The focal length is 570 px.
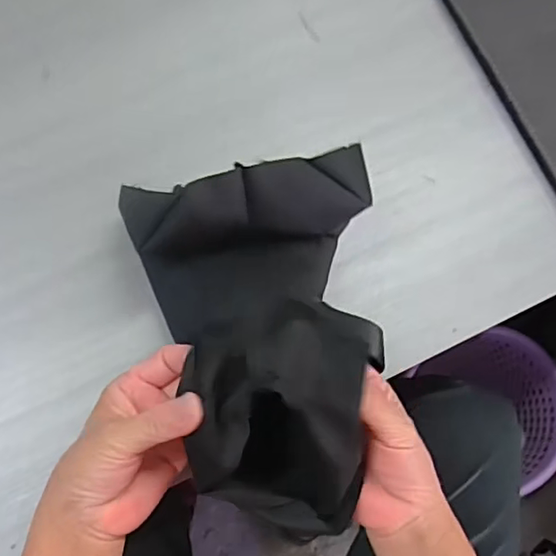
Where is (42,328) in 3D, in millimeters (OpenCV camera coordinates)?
(-173, 39, 406)

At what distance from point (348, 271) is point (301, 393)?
159mm

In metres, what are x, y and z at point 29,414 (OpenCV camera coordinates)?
(-0.177, 0.098, 0.381)

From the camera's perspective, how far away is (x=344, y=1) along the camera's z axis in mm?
515

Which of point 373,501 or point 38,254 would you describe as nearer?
point 373,501

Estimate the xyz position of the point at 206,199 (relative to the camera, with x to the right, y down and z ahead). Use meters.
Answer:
(-0.046, -0.043, 0.367)

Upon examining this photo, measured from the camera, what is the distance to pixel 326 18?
508 millimetres

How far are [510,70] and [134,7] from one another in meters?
0.30

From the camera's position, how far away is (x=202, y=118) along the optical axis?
470 millimetres

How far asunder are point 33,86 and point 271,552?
90.5 cm

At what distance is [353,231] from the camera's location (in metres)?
0.46

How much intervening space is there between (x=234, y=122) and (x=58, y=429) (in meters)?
0.26

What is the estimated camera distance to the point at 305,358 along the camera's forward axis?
316 mm

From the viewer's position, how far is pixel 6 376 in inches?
15.35

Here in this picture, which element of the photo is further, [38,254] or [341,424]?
[38,254]

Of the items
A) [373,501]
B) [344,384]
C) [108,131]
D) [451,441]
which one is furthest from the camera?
[451,441]

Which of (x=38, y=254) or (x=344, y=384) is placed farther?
(x=38, y=254)

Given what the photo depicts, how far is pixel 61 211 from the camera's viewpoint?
17.13 inches

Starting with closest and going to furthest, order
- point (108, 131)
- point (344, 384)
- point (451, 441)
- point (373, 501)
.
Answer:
point (344, 384), point (373, 501), point (108, 131), point (451, 441)

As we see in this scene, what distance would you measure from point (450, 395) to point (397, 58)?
288mm

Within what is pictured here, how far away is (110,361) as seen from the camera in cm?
40.3

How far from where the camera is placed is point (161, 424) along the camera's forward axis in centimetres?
30.4

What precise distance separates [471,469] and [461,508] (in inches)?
1.41
